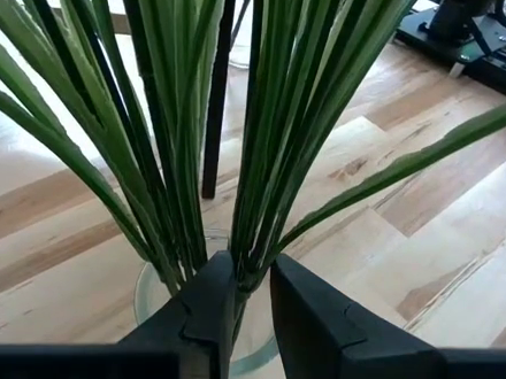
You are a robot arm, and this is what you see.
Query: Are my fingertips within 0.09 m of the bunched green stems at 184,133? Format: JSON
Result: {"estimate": true}
